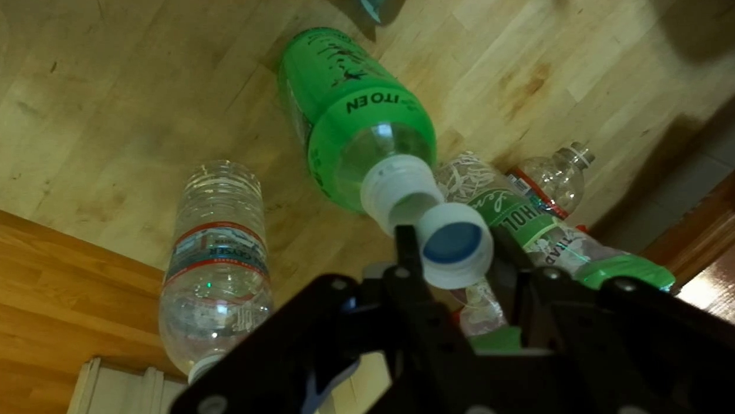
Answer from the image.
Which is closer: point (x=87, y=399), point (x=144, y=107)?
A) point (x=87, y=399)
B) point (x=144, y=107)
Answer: B
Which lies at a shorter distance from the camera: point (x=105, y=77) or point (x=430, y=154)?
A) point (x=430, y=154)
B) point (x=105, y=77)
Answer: A
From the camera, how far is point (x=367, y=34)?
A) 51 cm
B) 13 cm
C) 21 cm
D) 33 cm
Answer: D
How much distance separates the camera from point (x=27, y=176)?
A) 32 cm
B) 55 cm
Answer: A
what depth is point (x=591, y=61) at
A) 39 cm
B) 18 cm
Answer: A
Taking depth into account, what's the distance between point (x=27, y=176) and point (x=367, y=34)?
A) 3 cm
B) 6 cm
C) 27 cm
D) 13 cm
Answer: C
